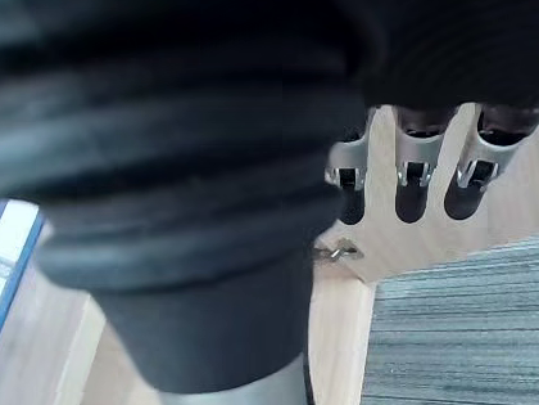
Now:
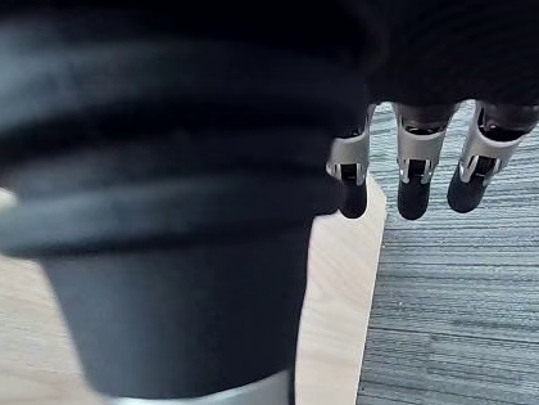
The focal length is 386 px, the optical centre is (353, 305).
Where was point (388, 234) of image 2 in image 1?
[378, 304]
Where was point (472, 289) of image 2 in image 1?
[462, 354]
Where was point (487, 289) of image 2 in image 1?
[475, 354]
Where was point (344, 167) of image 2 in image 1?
on the gripper
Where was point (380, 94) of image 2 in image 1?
on the gripper
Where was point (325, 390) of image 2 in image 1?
out of view
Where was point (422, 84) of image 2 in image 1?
on the gripper
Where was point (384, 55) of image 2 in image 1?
on the gripper
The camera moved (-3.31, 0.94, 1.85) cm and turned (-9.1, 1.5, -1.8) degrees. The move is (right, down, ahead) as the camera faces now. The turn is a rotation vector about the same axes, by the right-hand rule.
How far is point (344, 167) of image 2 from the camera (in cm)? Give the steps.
Match in image 1: it moves with the camera, so can't triangulate
Depth: about 14.4 cm
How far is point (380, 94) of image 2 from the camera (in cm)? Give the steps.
Match in image 1: it moves with the camera, so can't triangulate
Depth: about 7.8 cm
